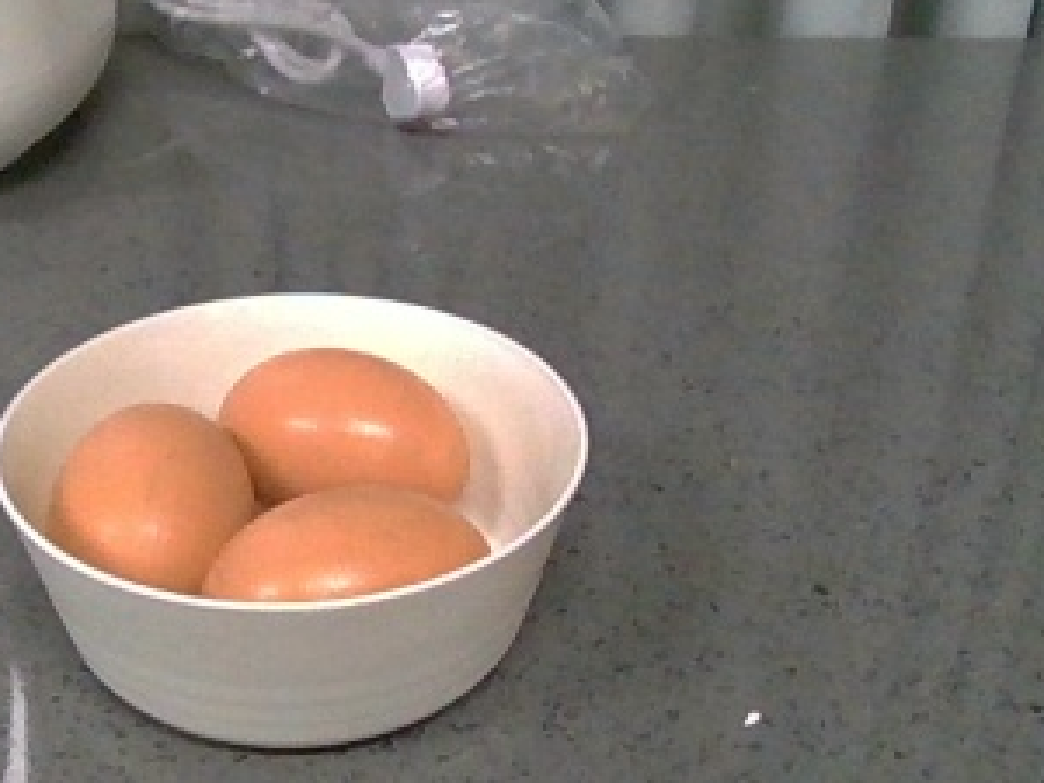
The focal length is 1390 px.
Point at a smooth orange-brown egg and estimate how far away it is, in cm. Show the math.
Position in the image: (356, 541)
Edge pixels: (213, 560), (471, 523)
Span in pixels = √((471 - 213)² + (560 - 523)²) = 261 px
Actual span ≈ 4.9 cm
Distance from the camera = focal length × actual span / span in pixels = 1390 × 4.9 / 261 = 26.1 cm
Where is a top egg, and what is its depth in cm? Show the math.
Position in the image: (325, 419)
Edge pixels: (224, 424), (461, 424)
Span in pixels = 461 - 224 = 237 px
Actual span ≈ 5.2 cm
Distance from the camera = focal length × actual span / span in pixels = 1390 × 5.2 / 237 = 30.5 cm
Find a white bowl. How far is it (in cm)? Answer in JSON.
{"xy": [248, 673], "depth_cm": 24.2}
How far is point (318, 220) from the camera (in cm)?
49.7
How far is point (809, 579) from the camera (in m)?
0.310
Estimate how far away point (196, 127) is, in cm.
58.9
